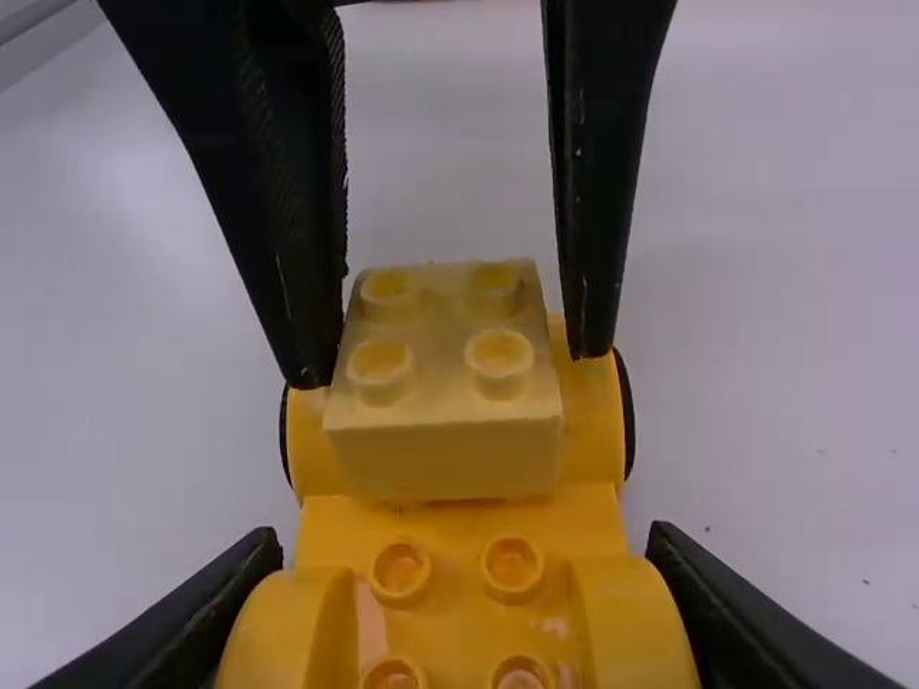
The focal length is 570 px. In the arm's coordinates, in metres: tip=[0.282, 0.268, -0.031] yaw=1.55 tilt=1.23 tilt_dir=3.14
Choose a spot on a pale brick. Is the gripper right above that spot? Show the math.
Pale brick: at (442, 444)
Going straight down, the gripper lands at: (465, 557)
Offset right in the picture: about -0.001 m
Offset up in the picture: about 0.004 m
Picture right, in the arm's axes = (cos(yaw), sin(yaw)) = (cos(1.55), sin(1.55)) = (0.021, 1.000)
Picture up, in the arm's axes = (-sin(yaw), cos(yaw)) = (-1.000, 0.021)
Move = offset right * picture right + offset up * picture up = -0.001 * (0.021, 1.000) + 0.004 * (-1.000, 0.021) = (-0.004, -0.001) m
Goal = tip + move = (0.282, 0.268) + (-0.004, -0.001) = (0.278, 0.267) m
Distance to move = sqrt((-0.004)^2 + (-0.001)^2) = 0.004 m
Lined up (within 0.02 m)? 0.004 < 0.02, so yes
